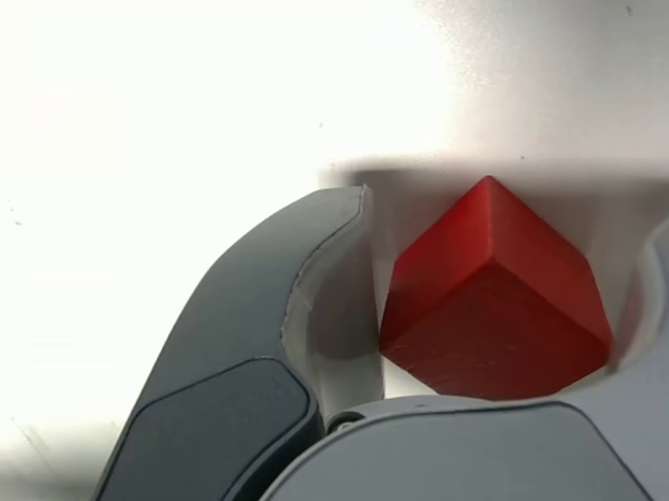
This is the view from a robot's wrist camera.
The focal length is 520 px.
closer to camera: the spot at pixel [246, 403] or the red cube located at [496, 299]? The spot at pixel [246, 403]
How far would I have to move to get from the red cube located at [496, 299] to the spot at pixel [553, 412] in a straight line, in centimeters? No need to be exact. Say it as you would aloud. Five centimetres
Depth to the spot at pixel [358, 83], please. (Unit: centimeters) No need to be exact. Say it as you would aloud. Thirteen centimetres
What's the camera's distance to the spot at pixel [553, 412], in centimeters? No need to be exact. Say it as you would aloud. Six centimetres
